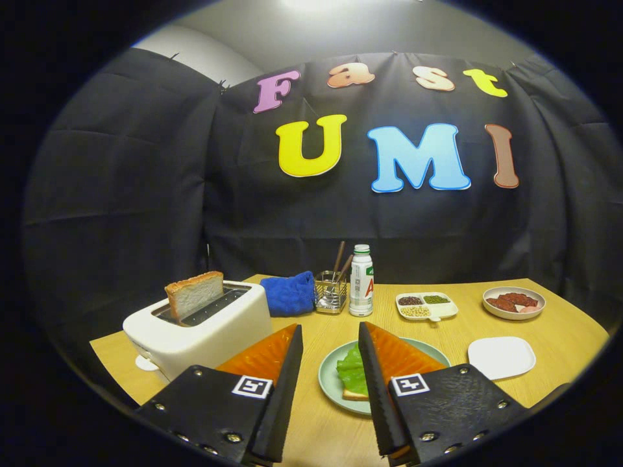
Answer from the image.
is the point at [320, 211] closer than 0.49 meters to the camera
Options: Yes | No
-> No
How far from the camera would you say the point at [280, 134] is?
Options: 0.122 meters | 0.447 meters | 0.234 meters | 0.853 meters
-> 0.853 meters
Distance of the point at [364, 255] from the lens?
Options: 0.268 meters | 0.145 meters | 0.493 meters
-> 0.493 meters
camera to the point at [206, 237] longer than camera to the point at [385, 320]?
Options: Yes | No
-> Yes
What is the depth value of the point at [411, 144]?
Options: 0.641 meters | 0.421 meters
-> 0.641 meters
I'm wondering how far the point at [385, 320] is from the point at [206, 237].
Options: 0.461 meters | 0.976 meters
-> 0.976 meters
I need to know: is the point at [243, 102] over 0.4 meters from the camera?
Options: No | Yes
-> Yes
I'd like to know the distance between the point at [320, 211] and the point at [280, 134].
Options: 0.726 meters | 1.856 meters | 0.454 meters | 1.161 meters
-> 0.454 meters
